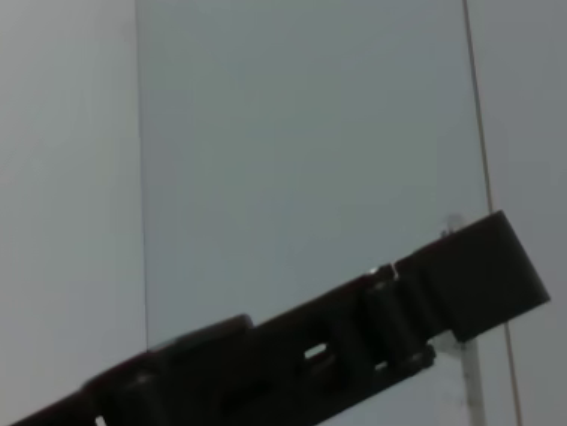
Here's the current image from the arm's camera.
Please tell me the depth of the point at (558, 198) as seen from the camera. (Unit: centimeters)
50.9 cm

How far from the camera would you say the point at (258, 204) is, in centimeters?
71.7 cm

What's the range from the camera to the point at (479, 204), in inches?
21.6 in

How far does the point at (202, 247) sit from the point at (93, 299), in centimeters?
11.5 cm

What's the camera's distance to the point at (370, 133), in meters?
0.624 m

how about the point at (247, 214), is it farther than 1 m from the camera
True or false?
False

